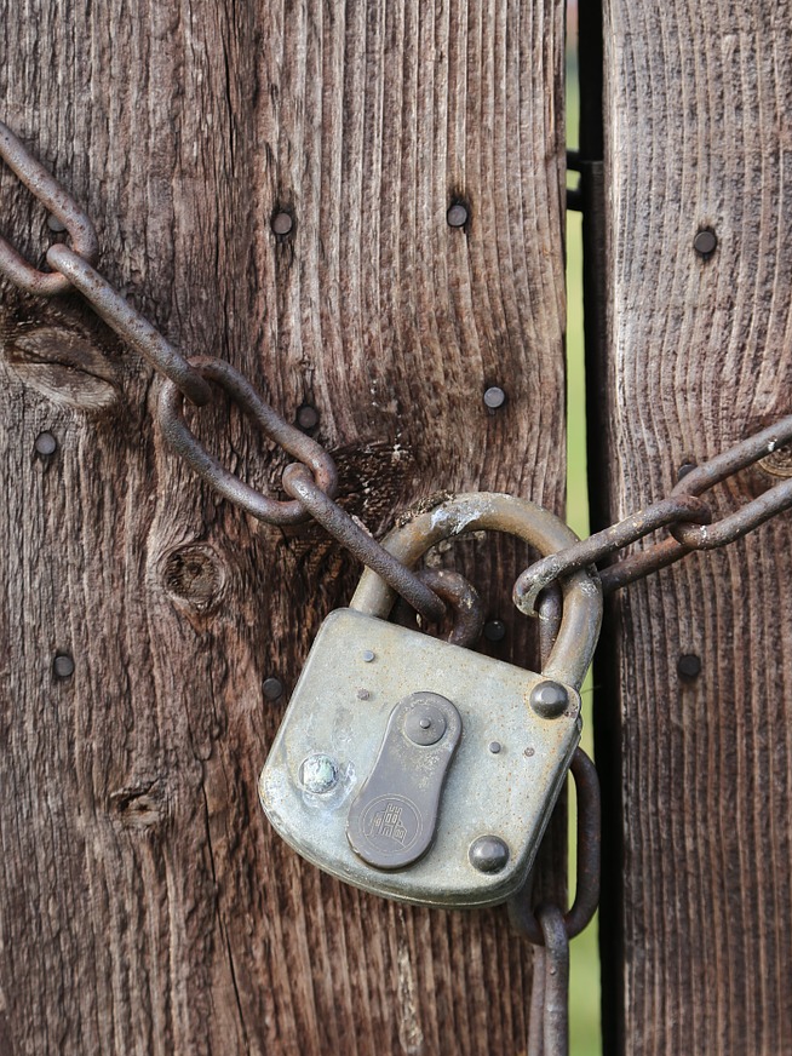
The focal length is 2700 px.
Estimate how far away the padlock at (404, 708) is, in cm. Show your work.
Endpoints: (524, 500), (370, 893)
Physical span ≈ 9.2 cm
Apparent span = √((524 - 370)² + (893 - 500)²) = 422 px
Depth = focal length · physical span / apparent span = 2700 · 9.2 / 422 = 58.9 cm
